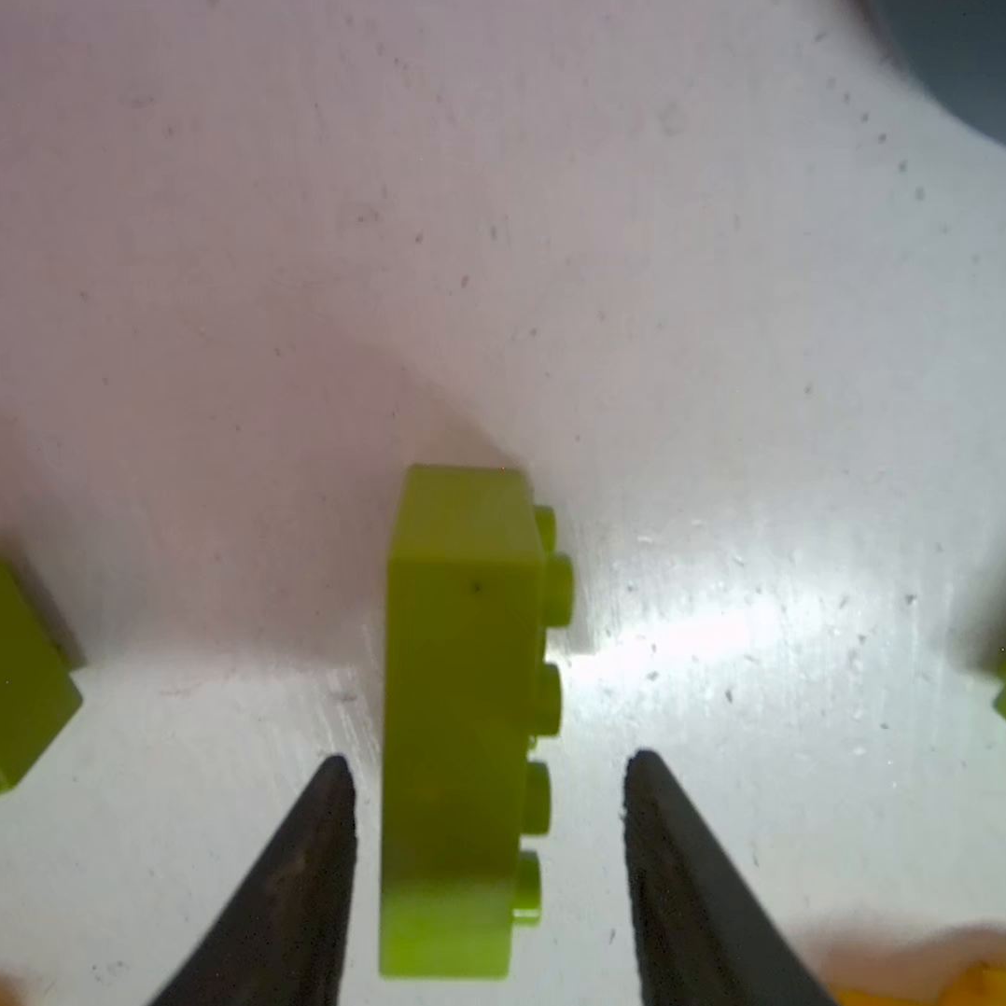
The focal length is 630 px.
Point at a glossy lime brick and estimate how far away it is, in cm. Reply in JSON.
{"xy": [457, 668], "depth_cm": 7.8}
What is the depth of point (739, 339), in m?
0.099
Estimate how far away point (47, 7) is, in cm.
8.4
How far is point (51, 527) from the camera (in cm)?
10.4
